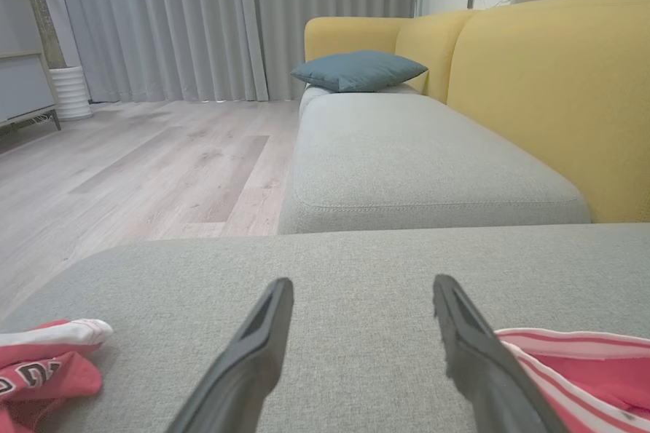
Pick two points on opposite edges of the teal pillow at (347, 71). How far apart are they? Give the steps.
Real span ≈ 64.1 cm
Edge pixels: (293, 71), (425, 71)
Span in the image = 425 - 293 = 132 px
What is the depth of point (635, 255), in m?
0.368
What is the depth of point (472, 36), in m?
1.239
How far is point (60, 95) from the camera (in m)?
2.500
